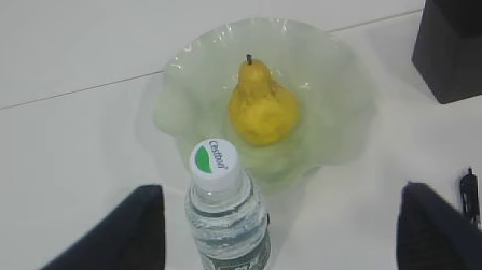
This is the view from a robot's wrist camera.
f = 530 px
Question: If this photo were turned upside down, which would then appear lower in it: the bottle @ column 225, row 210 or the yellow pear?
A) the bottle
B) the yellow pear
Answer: B

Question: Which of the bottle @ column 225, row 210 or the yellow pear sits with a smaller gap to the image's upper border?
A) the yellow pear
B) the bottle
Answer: A

